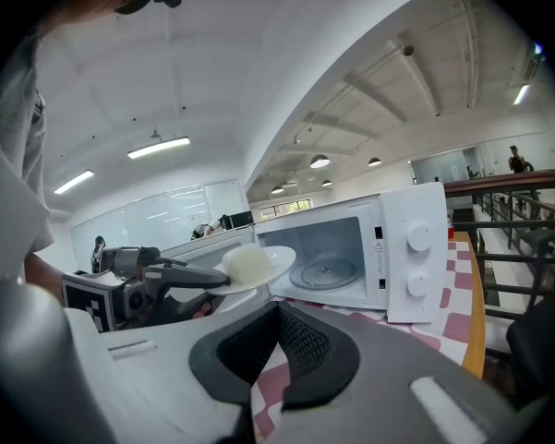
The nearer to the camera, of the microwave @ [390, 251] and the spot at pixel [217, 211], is the microwave @ [390, 251].
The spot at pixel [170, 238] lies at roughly 2.9 meters from the camera.
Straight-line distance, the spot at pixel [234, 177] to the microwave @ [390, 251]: 3.8 meters.
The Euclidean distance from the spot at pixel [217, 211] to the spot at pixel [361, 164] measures 5.3 meters.
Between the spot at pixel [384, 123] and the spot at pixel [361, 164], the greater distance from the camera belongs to the spot at pixel [361, 164].
